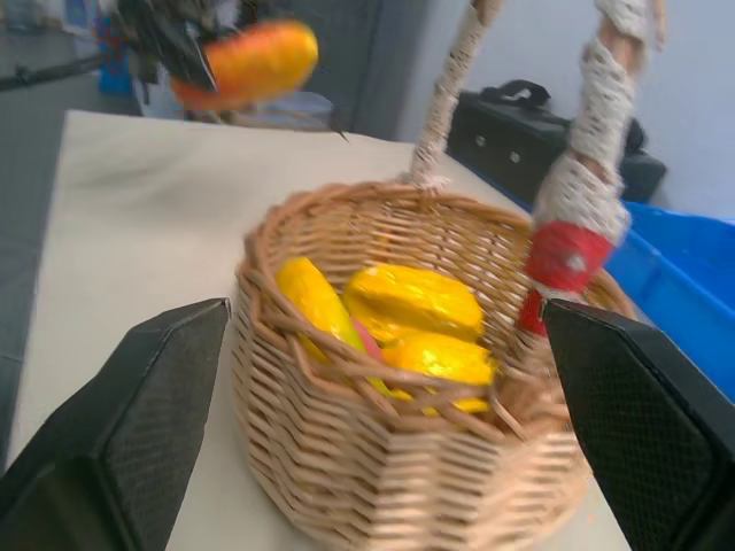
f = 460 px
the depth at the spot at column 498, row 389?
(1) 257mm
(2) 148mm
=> (2)
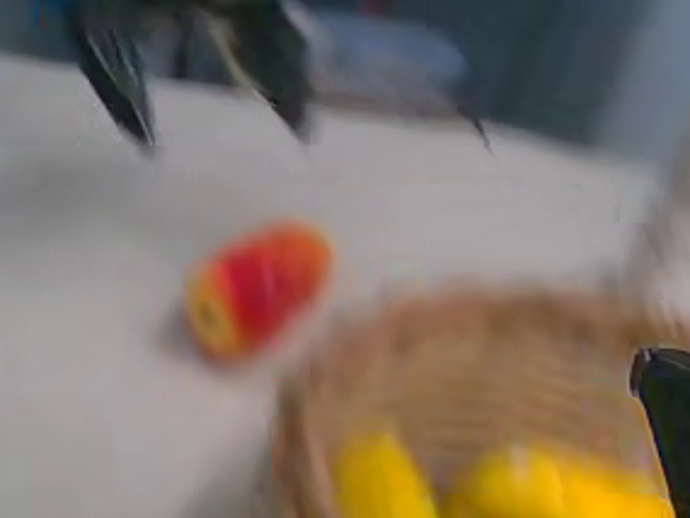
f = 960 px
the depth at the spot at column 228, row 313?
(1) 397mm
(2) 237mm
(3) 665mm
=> (1)
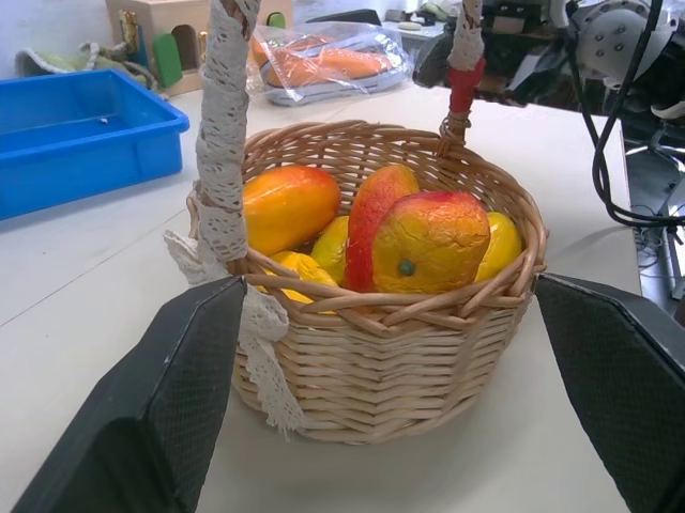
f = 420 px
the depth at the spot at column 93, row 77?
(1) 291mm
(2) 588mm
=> (2)
